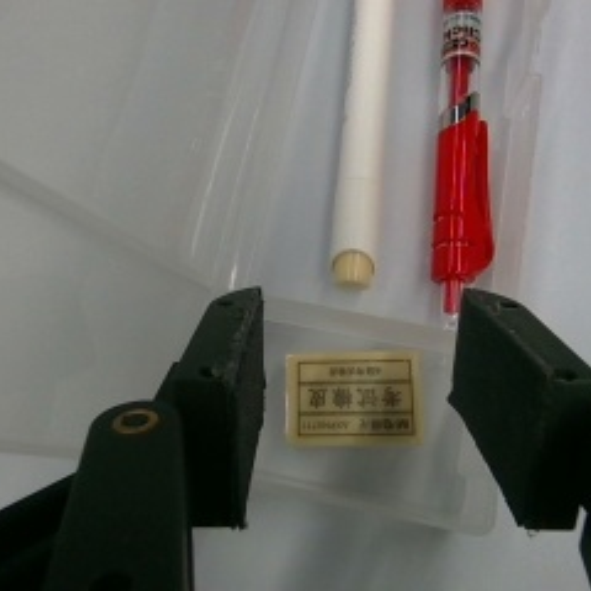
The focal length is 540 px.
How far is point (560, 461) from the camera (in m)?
0.073
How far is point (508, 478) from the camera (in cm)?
8.0
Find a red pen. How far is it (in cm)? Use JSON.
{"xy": [461, 185], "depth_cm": 14.3}
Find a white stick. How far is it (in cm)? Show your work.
Pixel: (363, 136)
Endpoints: (341, 142), (383, 146)
Apparent size = sqrt((383 - 341)**2 + (146 - 142)**2) = 42 px
True size ~ 1.2 cm
Distance = focal length * true size / apparent size = 540 * 1.2 / 42 = 15.4 cm
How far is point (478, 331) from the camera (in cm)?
9.0
